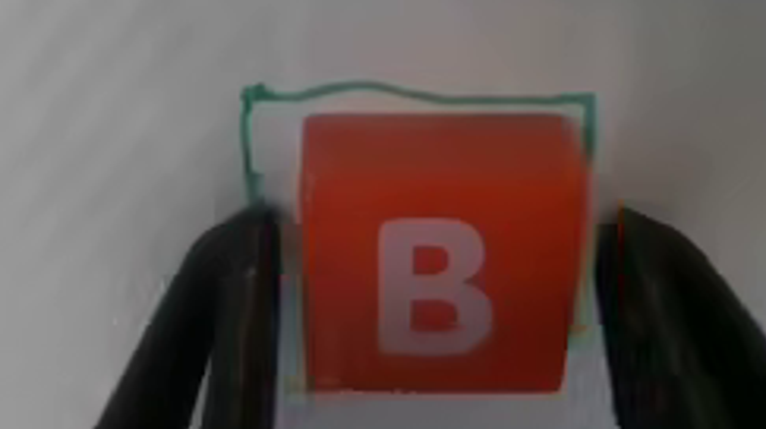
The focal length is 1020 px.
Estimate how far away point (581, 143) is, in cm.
11.8
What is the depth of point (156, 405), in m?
0.098
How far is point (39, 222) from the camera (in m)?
0.123
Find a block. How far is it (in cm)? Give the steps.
Pixel: (446, 193)
Endpoints: (304, 253), (584, 253)
Apparent size = 584 - 304 = 280 px
Physical size: about 3.0 cm
Depth = focal length * physical size / apparent size = 1020 * 3.0 / 280 = 10.9 cm
